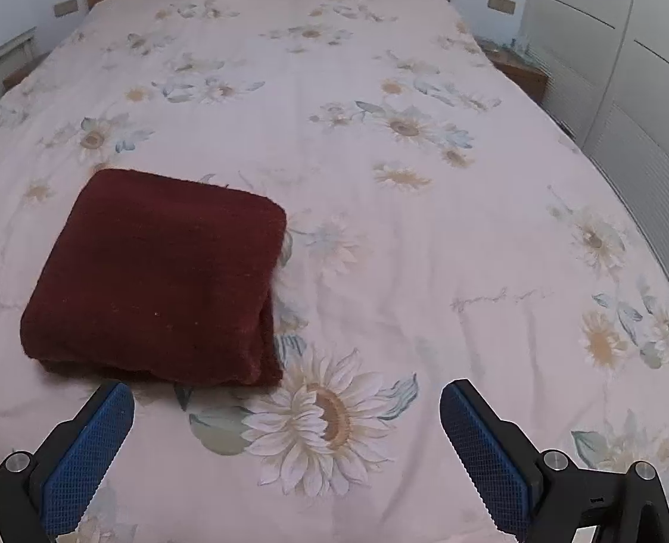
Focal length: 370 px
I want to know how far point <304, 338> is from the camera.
around 34.2 cm
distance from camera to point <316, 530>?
around 23.6 cm
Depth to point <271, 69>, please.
around 75.4 cm
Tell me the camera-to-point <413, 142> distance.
around 57.6 cm
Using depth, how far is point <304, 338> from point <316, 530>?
around 17.6 cm
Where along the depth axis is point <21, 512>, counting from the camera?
around 3.8 cm
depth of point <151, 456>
around 25.3 cm
